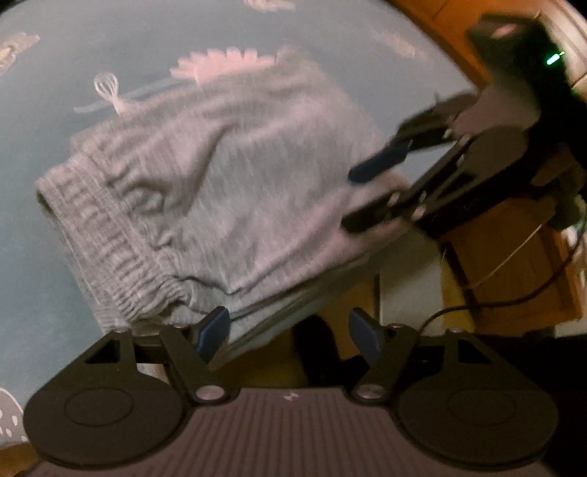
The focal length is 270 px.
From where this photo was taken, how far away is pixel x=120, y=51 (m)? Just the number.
0.226

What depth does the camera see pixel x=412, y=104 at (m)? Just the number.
0.390

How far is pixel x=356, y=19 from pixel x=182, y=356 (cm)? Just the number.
75.7

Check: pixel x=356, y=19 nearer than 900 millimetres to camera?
Yes.

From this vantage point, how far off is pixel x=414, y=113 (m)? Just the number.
0.379

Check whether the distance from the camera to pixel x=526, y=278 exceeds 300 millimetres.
Yes.

